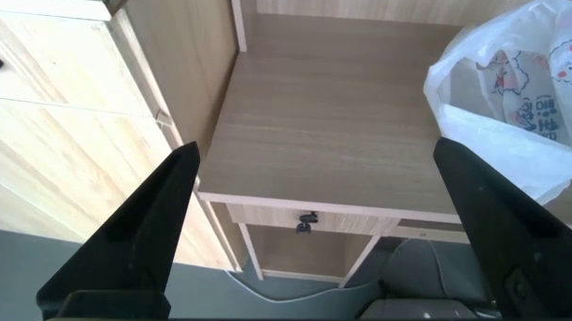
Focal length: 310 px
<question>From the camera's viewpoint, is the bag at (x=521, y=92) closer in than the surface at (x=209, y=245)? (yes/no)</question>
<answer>Yes.</answer>
